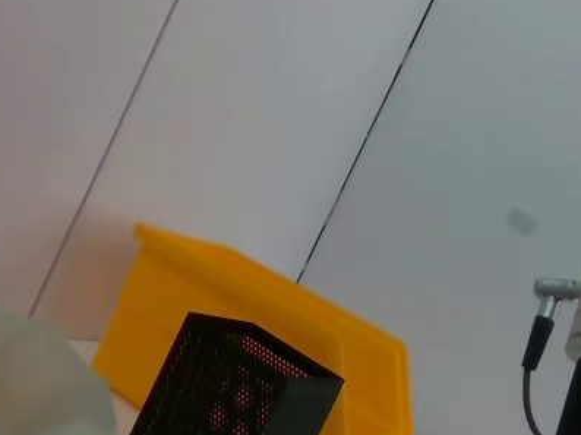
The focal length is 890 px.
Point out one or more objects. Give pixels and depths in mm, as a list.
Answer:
- pen holder [226, 432]: 459 mm
- trash can [249, 308]: 604 mm
- plate [30, 402]: 497 mm

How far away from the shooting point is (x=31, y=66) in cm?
57.7

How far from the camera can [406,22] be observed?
976 mm

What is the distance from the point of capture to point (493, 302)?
95.0 centimetres

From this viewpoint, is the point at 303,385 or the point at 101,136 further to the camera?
the point at 101,136

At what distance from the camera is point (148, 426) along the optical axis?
1.571ft

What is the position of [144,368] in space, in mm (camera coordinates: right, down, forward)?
(-106, 109, 643)

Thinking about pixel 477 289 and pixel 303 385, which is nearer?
pixel 303 385

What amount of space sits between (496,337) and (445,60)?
305 mm

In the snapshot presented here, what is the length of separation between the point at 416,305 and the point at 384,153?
17.4 cm

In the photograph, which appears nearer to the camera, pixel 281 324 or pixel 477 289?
pixel 281 324

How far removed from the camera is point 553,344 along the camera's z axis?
3.025 feet

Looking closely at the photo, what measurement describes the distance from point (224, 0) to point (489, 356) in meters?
0.474

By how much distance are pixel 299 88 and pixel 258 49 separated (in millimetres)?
93

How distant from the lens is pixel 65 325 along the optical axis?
72.5 centimetres

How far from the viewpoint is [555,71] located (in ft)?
3.103

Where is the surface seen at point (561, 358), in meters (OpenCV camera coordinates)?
(0.271, 0.141, 0.918)

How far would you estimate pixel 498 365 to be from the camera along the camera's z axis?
0.942 m
